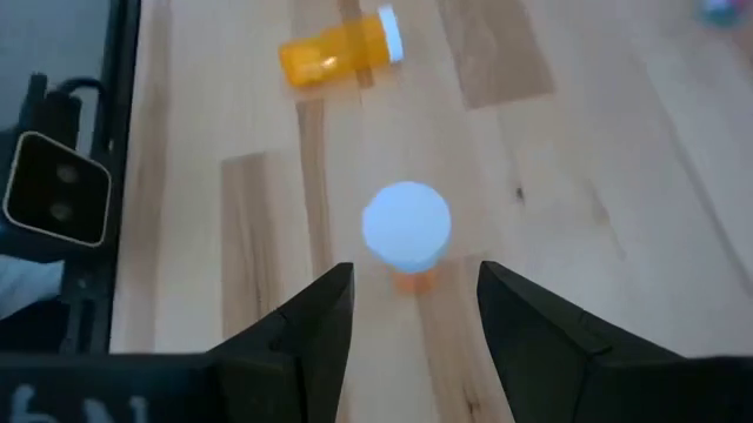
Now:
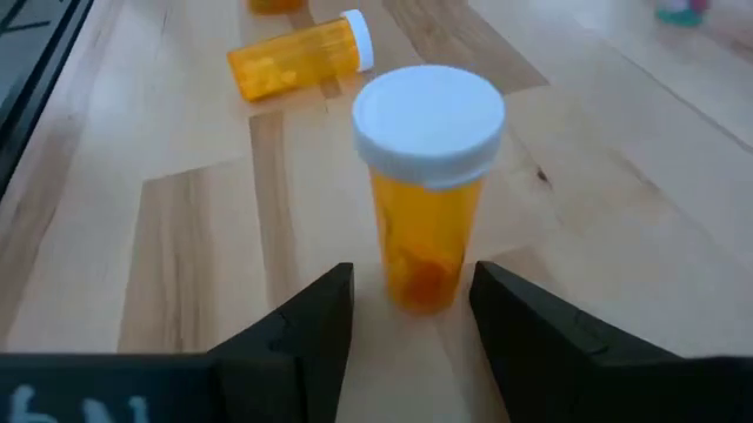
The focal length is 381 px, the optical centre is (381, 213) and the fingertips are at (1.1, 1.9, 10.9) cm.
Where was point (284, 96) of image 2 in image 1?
[325, 84]
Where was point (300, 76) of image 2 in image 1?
[339, 69]
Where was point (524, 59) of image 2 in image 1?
[543, 58]
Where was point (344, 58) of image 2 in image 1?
[376, 53]
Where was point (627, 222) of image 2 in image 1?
[572, 241]
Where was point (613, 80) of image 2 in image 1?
[615, 94]
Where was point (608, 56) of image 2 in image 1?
[623, 65]
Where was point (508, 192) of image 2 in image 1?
[488, 203]
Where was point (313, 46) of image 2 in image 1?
[350, 41]
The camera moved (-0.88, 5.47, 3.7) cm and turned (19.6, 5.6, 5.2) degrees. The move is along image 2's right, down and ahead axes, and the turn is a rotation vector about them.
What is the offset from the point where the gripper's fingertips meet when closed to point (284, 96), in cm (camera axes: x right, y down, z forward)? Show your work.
Match in image 1: (325, 84)
Lens distortion: small
Without the rotation = (325, 84) rotated by (-19.6, -5.6, -5.2) degrees = (285, 225)
Parallax in y = 225 - 96 = 129 px
Pixels from centre = 225 - 213 = 12 px
Depth = (focal length * move down - pixels from centre * move ahead) / parallax = (381 * 5.47 - 12 * 3.7) / 129 = (2084.07 - 44.4) / 129 = 2039.67 / 129 = 15.8 cm
Right of the camera = (x - centre x) * depth / focal length = (284 - 381) * 15.8 / 381 = -4.0 cm
Down from the camera = (y - centre y) * depth / focal length = (96 - 213) * 15.8 / 381 = -4.9 cm
Offset = (right, down, depth) - fingertips = (-4.0, -4.9, 15.8) - (1.1, 1.9, 10.9) = (-5.1, -6.8, 4.9) cm
Between the fingers? no
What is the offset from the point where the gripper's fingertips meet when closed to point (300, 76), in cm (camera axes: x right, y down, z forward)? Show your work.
Match in image 1: (339, 69)
Lens distortion: small
Without the rotation = (339, 69) rotated by (-19.6, -5.6, -5.2) degrees = (298, 210)
Parallax in y = 210 - 76 = 134 px
Pixels from centre = 210 - 213 = -3 px
Depth = (focal length * move down - pixels from centre * move ahead) / parallax = (381 * 5.47 - (-3) * 3.7) / 134 = (2084.07 - (-11.1)) / 134 = 2095.17 / 134 = 15.6 cm
Right of the camera = (x - centre x) * depth / focal length = (300 - 381) * 15.6 / 381 = -3.3 cm
Down from the camera = (y - centre y) * depth / focal length = (76 - 213) * 15.6 / 381 = -5.6 cm
Offset = (right, down, depth) - fingertips = (-3.3, -5.6, 15.6) - (1.1, 1.9, 10.9) = (-4.4, -7.5, 4.7) cm
Between the fingers? no
